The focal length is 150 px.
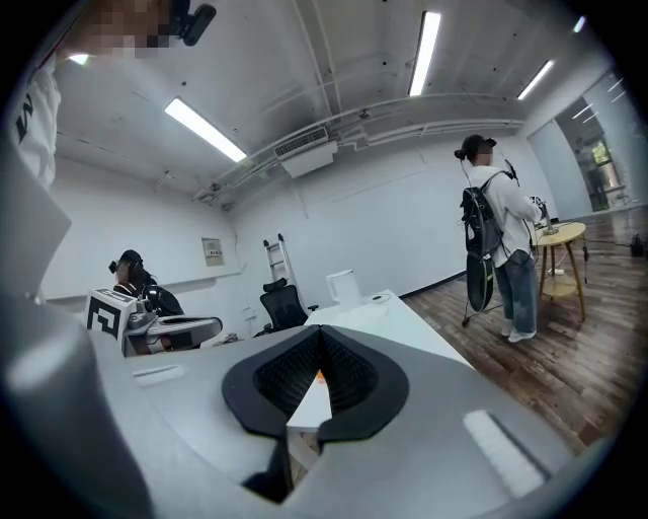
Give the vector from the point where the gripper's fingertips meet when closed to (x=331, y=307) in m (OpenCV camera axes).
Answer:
(0.055, 0.322, 0.949)

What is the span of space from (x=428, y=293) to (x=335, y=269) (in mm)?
1616

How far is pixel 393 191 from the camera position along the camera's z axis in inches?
93.08

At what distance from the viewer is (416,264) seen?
2316mm

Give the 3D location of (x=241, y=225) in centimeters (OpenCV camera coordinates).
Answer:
(-176.7, -62.6, 297.9)

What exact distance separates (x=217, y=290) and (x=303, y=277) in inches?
60.98

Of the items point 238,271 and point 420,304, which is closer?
point 420,304

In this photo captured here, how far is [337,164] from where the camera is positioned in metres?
2.548

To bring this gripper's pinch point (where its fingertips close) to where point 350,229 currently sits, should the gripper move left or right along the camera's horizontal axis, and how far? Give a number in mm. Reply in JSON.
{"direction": "right", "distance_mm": 444}

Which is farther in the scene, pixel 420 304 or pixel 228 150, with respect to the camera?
pixel 420 304

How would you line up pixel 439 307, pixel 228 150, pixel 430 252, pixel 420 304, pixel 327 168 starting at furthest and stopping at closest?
pixel 327 168 → pixel 430 252 → pixel 420 304 → pixel 439 307 → pixel 228 150

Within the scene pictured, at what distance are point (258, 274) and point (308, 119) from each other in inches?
114.17

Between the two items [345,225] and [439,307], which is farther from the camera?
[345,225]

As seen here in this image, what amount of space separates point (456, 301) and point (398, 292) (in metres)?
0.940

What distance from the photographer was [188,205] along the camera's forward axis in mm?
2067

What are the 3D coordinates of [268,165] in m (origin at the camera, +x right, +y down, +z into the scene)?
(-0.950, -1.514, 2.295)

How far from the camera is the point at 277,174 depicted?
2.699 metres

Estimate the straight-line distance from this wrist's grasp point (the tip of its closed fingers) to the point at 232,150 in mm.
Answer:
2188

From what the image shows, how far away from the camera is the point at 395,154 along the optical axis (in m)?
2.327

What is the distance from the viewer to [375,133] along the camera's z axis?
6.978 feet

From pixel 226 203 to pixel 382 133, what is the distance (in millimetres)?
3190

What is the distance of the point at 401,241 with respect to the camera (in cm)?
236.0

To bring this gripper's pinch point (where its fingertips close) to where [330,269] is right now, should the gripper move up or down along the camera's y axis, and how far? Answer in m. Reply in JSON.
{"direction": "down", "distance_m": 0.189}

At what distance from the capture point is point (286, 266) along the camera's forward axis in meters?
2.649

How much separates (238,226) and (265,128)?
199.1 cm

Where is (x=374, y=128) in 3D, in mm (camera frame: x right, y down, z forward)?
(846, -2183, 2123)

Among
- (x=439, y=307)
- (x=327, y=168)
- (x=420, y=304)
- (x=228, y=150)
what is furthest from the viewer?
(x=327, y=168)
